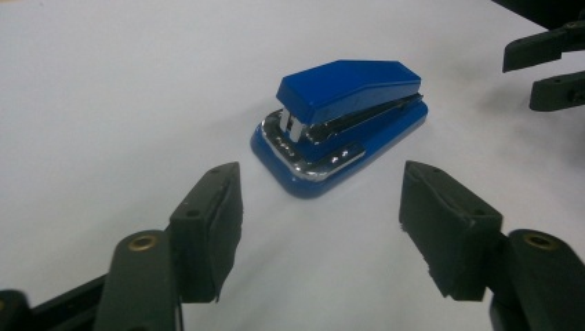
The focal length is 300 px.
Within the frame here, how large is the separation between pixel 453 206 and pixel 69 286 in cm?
14.7

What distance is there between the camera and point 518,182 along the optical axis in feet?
0.691

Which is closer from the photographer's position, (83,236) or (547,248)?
(547,248)

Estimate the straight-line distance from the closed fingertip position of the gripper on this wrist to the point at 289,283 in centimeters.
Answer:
5.6

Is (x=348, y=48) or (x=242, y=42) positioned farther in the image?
(x=348, y=48)

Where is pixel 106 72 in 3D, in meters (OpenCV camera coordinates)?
(-0.126, -0.063, 0.201)

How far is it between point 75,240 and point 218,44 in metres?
0.176

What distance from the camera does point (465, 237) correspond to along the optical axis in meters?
0.070

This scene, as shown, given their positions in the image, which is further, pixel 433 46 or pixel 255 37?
pixel 433 46

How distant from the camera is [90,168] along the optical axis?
157mm

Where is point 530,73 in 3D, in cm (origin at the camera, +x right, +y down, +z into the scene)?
(25.3, -9.8, 31.7)

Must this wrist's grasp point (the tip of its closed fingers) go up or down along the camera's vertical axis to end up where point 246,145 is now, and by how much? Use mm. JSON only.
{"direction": "up", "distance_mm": 20}

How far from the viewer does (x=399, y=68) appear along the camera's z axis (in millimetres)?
201

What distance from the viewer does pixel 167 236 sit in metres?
0.065

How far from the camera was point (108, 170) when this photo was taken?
0.158m

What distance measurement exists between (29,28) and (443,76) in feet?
1.104

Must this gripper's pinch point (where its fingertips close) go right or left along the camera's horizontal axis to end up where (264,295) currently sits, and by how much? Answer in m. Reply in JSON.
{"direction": "left", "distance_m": 0.022}

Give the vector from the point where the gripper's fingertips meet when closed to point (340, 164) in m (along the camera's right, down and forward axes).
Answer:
(0.017, -0.008, 0.056)

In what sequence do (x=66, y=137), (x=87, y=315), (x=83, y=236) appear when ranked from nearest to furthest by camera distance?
(x=87, y=315)
(x=83, y=236)
(x=66, y=137)

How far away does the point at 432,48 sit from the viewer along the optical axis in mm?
308

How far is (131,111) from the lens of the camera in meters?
0.185

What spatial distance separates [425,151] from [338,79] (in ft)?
0.326

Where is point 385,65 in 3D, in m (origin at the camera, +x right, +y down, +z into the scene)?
(0.059, -0.064, 0.191)

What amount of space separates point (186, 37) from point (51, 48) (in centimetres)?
9.1

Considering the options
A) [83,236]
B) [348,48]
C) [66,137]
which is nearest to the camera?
[83,236]

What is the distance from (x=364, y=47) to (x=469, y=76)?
4.19 inches

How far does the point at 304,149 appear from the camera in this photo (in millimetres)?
168
